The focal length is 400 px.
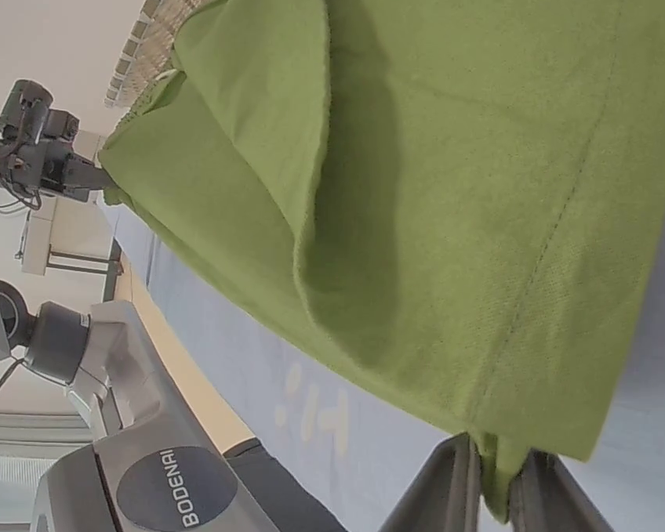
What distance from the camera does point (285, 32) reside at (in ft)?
0.72

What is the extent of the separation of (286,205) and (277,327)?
54mm

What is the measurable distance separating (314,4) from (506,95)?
0.14 meters

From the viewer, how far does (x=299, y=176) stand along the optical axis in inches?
6.99

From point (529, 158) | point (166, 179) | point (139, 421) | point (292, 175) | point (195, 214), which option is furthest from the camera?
point (139, 421)

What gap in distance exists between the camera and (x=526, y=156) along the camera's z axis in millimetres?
101

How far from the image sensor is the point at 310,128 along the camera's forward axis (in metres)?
0.18

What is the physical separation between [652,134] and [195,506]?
28.8 centimetres

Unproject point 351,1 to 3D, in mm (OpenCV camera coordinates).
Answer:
(2, -136, 192)

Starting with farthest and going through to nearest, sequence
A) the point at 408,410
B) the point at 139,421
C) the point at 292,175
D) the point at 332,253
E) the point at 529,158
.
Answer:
the point at 139,421 > the point at 292,175 > the point at 332,253 > the point at 408,410 > the point at 529,158

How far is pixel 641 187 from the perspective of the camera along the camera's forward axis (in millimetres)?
76

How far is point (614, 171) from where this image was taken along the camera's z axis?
0.264ft

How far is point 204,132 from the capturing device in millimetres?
278

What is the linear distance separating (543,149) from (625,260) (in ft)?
0.13

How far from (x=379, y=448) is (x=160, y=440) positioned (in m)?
0.22

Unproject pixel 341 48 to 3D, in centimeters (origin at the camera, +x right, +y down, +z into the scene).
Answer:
(-0.1, -10.5, 18.7)

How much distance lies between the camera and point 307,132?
179 mm

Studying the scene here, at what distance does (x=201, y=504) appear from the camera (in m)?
0.24

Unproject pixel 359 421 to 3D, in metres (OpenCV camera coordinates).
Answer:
(0.008, 0.059, 0.153)

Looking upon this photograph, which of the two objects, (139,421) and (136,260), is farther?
(136,260)

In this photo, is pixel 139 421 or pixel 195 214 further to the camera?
pixel 139 421

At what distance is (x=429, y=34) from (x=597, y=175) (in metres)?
0.10

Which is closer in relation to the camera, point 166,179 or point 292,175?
point 292,175
